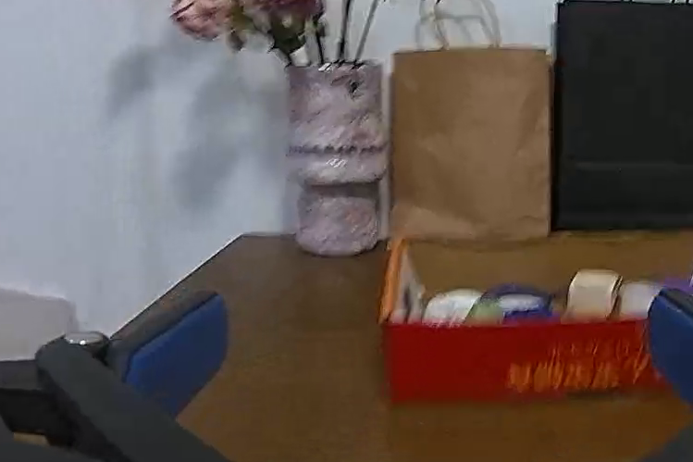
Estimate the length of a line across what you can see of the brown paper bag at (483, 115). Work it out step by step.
Actual size ≈ 20.9 cm
Edge pixels: (391, 115), (550, 115)
Size in the image = 550 − 391 = 159 px
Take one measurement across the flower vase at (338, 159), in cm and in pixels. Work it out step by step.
Actual size ≈ 12.1 cm
Edge pixels: (290, 161), (386, 158)
Size in the image = √((386 − 290)² + (161 − 158)²) = 96 px
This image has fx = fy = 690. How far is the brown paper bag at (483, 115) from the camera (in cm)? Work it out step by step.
Depth = focal length × actual size / size in the image = 690 × 20.9 / 159 = 90.7 cm
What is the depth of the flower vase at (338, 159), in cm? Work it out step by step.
Depth = focal length × actual size / size in the image = 690 × 12.1 / 96 = 87.0 cm
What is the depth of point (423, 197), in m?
0.900
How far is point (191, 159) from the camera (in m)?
0.989
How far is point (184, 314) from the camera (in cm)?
12.1
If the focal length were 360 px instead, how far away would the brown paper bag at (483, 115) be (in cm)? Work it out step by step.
Depth = focal length × actual size / size in the image = 360 × 20.9 / 159 = 47.3 cm
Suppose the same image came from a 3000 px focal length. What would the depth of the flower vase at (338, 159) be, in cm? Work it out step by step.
Depth = focal length × actual size / size in the image = 3000 × 12.1 / 96 = 378.1 cm
